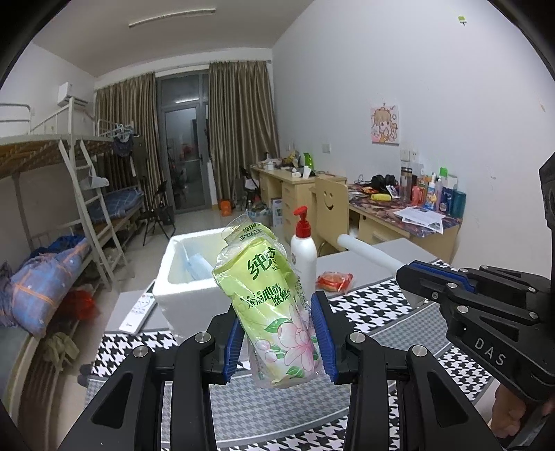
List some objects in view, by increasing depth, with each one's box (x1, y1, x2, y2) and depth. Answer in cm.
white foam box: [152, 229, 231, 344], 23.4 cm
white remote control: [119, 281, 155, 334], 34.7 cm
white pump bottle: [291, 206, 317, 304], 37.2 cm
red snack package: [316, 272, 353, 294], 46.2 cm
white paper sheet: [395, 207, 445, 234], 91.1 cm
wooden chair: [315, 178, 349, 251], 123.8 cm
black headphones: [370, 175, 398, 193], 130.4 cm
brown curtain: [95, 73, 162, 205], 242.0 cm
plaid blanket: [88, 187, 144, 224], 250.4 cm
white foam box: [272, 198, 283, 227], 270.7 cm
brown curtain: [208, 61, 279, 199], 334.0 cm

